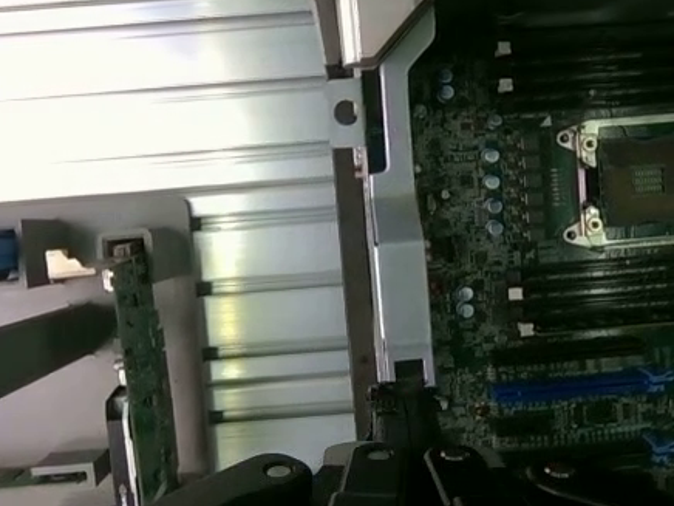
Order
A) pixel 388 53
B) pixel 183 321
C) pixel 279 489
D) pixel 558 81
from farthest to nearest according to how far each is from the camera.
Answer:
pixel 183 321
pixel 558 81
pixel 388 53
pixel 279 489

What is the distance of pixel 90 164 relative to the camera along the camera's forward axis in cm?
37.6

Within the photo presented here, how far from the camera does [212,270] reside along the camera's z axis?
0.377 metres

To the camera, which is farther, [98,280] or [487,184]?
[98,280]

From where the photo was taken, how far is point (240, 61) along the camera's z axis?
36.6 cm

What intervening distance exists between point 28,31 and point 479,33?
10.65 inches

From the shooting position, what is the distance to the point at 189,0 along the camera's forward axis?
1.198 ft

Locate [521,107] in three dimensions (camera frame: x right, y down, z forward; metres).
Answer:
(0.107, -0.084, 0.343)

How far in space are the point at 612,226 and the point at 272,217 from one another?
0.660 ft

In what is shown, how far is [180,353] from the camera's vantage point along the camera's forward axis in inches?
14.80

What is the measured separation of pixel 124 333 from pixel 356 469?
219 millimetres

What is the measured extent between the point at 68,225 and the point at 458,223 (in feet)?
0.767

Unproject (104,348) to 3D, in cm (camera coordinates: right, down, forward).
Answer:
(-14.1, 5.8, 37.8)

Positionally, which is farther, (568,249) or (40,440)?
(40,440)

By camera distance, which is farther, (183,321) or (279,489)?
(183,321)

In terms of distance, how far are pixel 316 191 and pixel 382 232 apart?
6.65 inches

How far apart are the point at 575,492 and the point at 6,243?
31.7cm

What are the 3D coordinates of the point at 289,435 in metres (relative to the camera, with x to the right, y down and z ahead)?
(-0.029, 0.112, 0.381)

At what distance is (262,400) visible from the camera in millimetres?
381

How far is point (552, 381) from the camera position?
1.154 feet

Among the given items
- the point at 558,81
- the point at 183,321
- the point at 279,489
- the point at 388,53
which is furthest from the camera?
the point at 183,321

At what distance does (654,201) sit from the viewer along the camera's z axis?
0.343m

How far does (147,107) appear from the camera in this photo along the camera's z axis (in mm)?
372
